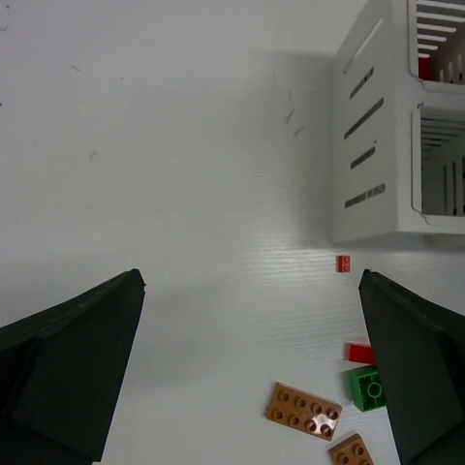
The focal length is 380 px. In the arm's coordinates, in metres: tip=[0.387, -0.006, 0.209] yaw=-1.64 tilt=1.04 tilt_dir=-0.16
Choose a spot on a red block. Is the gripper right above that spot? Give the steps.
Red block: pixel (361, 354)
Where the gripper would land: (224, 289)
Gap right in the picture ≈ 0.126 m
Gap up in the picture ≈ -0.060 m
Picture right, in the arm's axes = (cos(yaw), sin(yaw)) = (cos(-1.64), sin(-1.64)) = (-0.069, -0.998)
Picture up, in the arm's axes = (-sin(yaw), cos(yaw)) = (0.998, -0.069)
Move = gap right × picture right + gap up × picture up = 0.126 × (-0.069, -0.998) + (-0.060) × (0.998, -0.069) = (-0.069, -0.122) m
Goal = tip + move = (0.387, -0.006) + (-0.069, -0.122) = (0.318, -0.128) m
Length of the move = √((-0.069)² + (-0.122)²) = 0.140 m
Lined up (within 0.02 m)? 0.140 ≥ 0.02, so no
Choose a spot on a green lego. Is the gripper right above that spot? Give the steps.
Green lego: pixel (367, 392)
Where the gripper would land: (224, 289)
Gap right in the picture ≈ 0.128 m
Gap up in the picture ≈ -0.093 m
Picture right, in the arm's axes = (cos(yaw), sin(yaw)) = (cos(-1.64), sin(-1.64)) = (-0.069, -0.998)
Picture up, in the arm's axes = (-sin(yaw), cos(yaw)) = (0.998, -0.069)
Move = gap right × picture right + gap up × picture up = 0.128 × (-0.069, -0.998) + (-0.093) × (0.998, -0.069) = (-0.102, -0.121) m
Goal = tip + move = (0.387, -0.006) + (-0.102, -0.121) = (0.285, -0.127) m
Length of the move = √((-0.102)² + (-0.121)²) = 0.158 m
Lined up (within 0.02 m)? 0.158 ≥ 0.02, so no
